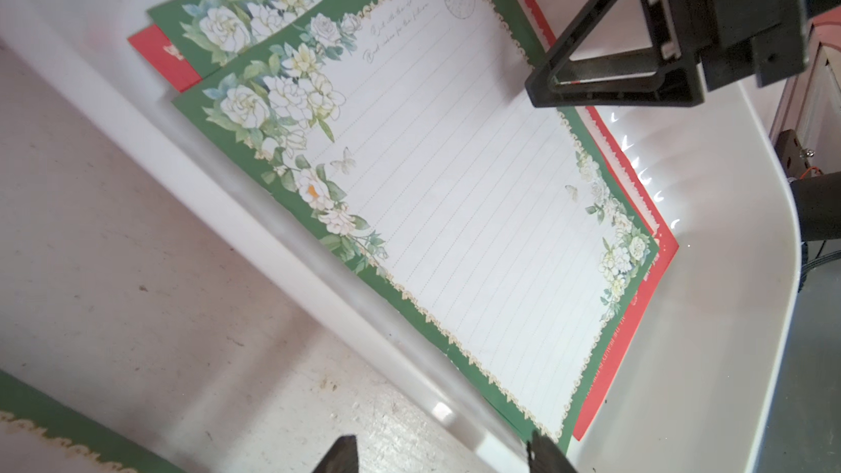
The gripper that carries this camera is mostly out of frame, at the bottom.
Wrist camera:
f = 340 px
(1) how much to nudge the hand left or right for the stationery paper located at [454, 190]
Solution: right by 7 mm
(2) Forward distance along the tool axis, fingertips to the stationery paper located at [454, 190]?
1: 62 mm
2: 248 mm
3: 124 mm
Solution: 3
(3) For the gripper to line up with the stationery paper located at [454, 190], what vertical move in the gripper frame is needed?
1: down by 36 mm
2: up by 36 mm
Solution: 2
